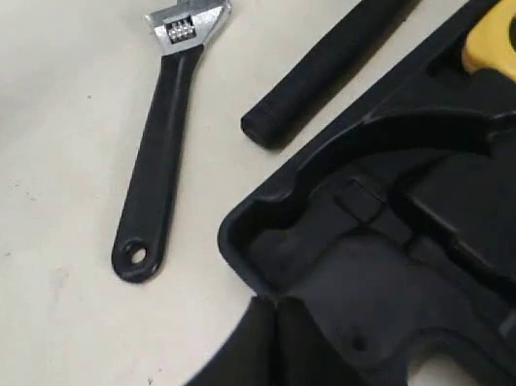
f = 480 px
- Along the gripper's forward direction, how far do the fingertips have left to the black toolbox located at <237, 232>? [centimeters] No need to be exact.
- 9 centimeters
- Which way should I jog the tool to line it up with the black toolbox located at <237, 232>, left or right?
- left
